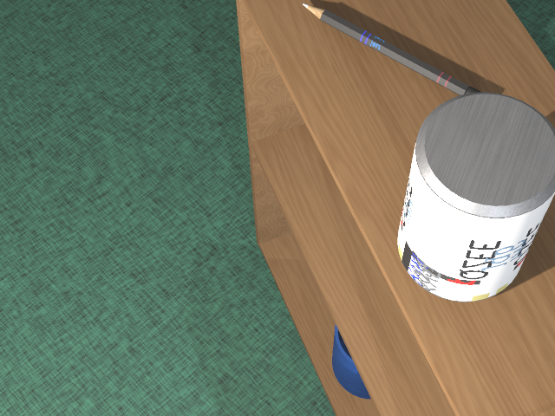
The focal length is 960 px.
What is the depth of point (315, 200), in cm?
82.0
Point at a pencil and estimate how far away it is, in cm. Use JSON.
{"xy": [392, 51], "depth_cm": 63.7}
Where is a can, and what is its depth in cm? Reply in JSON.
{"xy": [476, 194], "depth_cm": 46.6}
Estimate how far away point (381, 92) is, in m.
0.631
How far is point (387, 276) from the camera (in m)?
0.567
